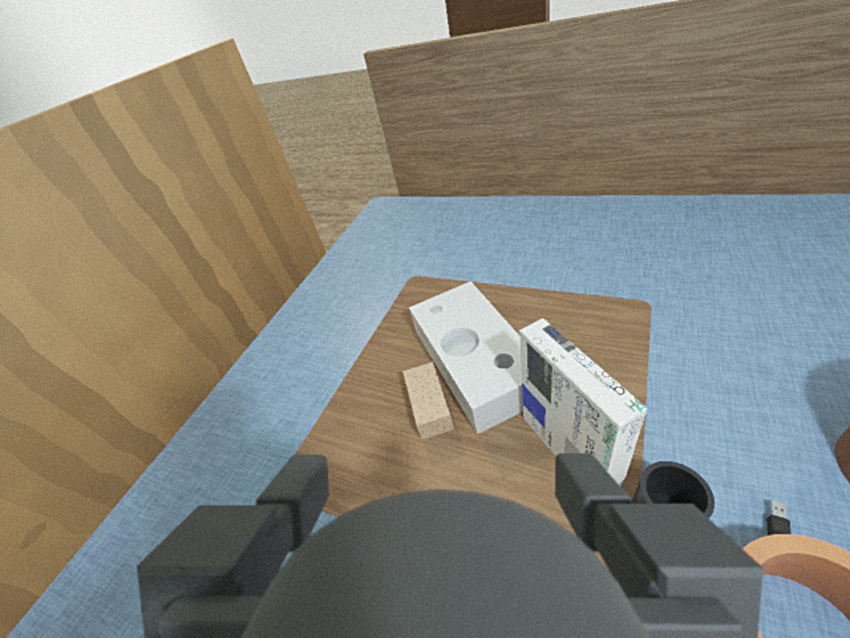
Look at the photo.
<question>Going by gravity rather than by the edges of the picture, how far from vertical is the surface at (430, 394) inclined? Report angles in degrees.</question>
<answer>Roughly 90 degrees</answer>
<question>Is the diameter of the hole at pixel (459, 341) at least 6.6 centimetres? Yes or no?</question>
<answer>No</answer>
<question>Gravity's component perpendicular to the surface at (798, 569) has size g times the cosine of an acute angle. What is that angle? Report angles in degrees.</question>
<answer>Roughly 90 degrees</answer>
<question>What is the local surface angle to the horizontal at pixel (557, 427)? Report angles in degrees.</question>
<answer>Roughly 90 degrees</answer>
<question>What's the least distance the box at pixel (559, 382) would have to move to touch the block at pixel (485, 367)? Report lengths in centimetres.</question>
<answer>Roughly 0.6 centimetres</answer>
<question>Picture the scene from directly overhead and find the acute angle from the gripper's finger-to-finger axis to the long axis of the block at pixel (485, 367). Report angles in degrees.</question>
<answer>Roughly 67 degrees</answer>
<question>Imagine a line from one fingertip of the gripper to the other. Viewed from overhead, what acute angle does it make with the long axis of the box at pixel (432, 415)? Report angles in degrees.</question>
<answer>Roughly 76 degrees</answer>
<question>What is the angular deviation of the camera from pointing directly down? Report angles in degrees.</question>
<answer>Roughly 47 degrees</answer>
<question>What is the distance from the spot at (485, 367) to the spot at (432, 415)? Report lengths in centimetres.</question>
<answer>Roughly 7.0 centimetres</answer>
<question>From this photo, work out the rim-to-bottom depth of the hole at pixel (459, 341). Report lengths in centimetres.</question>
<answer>Roughly 1.3 centimetres</answer>
